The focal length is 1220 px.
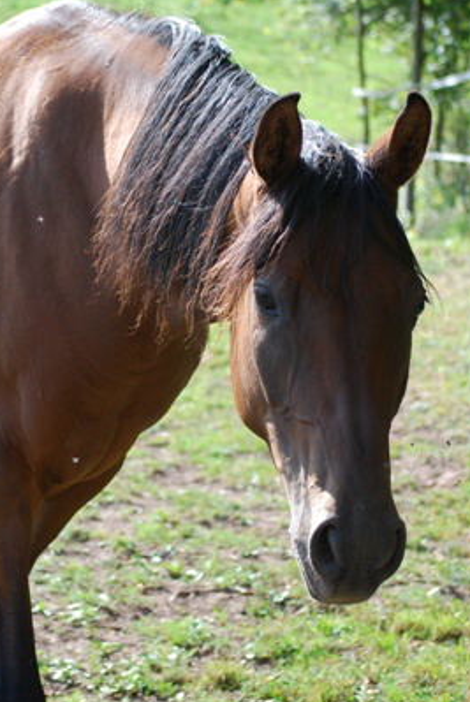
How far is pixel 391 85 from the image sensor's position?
1752 centimetres

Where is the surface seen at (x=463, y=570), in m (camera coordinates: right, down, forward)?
(0.95, 0.92, 5.14)

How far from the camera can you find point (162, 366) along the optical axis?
10.4ft

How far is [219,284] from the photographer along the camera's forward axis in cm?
259

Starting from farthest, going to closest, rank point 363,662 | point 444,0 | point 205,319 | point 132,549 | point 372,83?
point 372,83 > point 444,0 > point 132,549 > point 363,662 > point 205,319

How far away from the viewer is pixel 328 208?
2458 millimetres

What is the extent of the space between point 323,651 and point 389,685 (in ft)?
1.15

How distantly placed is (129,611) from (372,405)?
271 centimetres

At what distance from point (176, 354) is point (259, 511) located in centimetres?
291

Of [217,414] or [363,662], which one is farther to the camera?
[217,414]

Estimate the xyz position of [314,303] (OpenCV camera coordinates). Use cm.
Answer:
(16, -9, 241)

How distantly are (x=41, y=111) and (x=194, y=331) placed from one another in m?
0.71

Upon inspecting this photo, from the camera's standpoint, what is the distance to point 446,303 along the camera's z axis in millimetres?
9239

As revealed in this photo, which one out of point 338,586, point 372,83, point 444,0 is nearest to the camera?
point 338,586

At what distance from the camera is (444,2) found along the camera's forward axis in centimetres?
1322

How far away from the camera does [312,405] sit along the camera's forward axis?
2387mm

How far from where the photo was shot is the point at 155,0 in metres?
24.2

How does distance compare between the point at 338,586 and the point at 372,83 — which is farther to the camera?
the point at 372,83

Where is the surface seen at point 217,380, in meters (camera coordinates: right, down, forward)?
(-0.12, 0.20, 8.38)

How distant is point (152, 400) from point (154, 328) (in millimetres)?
307

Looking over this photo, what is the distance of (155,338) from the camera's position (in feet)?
9.82

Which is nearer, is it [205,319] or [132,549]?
[205,319]

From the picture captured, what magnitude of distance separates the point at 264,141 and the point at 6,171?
870 mm
